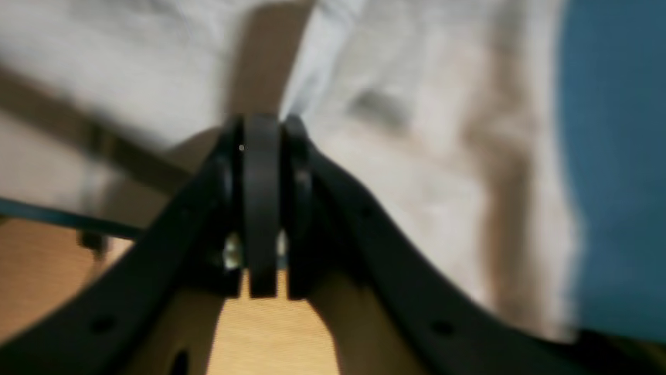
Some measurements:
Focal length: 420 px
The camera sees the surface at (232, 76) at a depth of 13 centimetres.
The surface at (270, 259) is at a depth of 10 centimetres.
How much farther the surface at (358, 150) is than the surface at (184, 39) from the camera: 3 centimetres.
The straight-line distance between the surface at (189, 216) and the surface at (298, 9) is 8 centimetres.
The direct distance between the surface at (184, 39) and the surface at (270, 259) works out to 8 centimetres.
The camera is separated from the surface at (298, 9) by 13 centimetres.
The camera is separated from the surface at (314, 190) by 9 centimetres.
